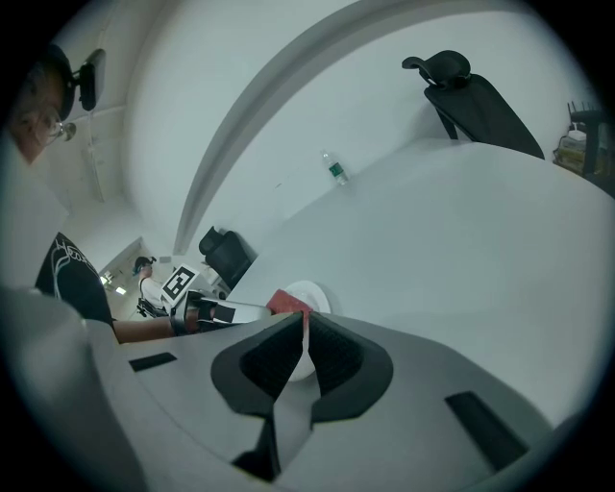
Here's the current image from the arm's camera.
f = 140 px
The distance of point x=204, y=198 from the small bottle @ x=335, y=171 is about 120.5 cm.
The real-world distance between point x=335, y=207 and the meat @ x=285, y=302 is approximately 41.0 cm.
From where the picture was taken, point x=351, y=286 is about 19.5 cm away.
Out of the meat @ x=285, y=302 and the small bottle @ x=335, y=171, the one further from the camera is the small bottle.
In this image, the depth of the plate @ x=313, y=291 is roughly 22.6 cm.
